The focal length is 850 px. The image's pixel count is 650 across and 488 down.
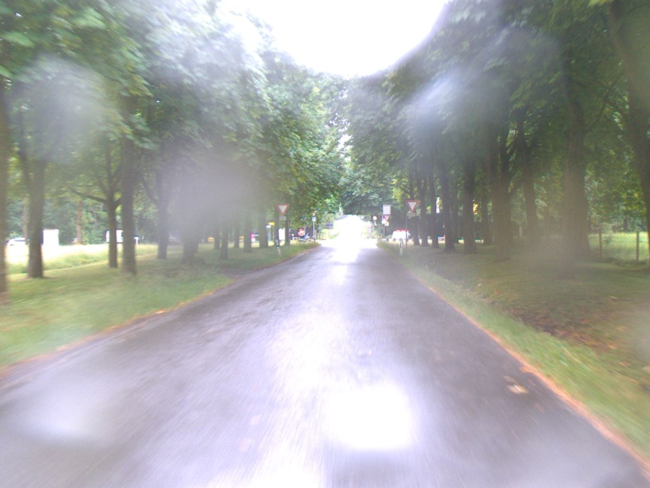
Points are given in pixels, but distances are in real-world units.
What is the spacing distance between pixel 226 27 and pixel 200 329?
1303cm

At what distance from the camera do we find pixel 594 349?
42.2 feet

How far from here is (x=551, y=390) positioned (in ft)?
26.6

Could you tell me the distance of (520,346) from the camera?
35.5 feet

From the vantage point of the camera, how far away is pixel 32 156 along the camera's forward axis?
100ft

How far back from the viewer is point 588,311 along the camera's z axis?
1713 cm

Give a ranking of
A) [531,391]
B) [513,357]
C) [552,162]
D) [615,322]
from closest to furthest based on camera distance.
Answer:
1. [531,391]
2. [513,357]
3. [615,322]
4. [552,162]

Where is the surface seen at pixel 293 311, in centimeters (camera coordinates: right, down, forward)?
(-57, 117, 1546)

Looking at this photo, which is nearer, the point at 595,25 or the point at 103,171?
the point at 595,25

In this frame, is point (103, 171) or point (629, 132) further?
point (103, 171)

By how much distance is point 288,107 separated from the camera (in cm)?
3316

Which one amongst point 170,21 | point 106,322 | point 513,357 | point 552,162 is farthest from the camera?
point 552,162

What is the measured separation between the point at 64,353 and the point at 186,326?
283 centimetres

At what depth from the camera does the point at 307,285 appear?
22565 millimetres

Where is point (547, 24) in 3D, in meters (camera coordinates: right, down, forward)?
(5.46, -5.12, 20.42)

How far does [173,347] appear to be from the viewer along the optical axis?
1128 centimetres

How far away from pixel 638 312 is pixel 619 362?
452 centimetres

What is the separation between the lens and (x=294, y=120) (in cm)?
3895

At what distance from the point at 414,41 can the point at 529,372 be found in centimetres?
1098

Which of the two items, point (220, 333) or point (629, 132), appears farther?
point (629, 132)

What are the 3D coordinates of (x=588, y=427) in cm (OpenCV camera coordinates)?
(208, 138, 663)

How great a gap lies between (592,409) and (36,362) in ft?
22.1

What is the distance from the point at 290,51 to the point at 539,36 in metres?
13.9
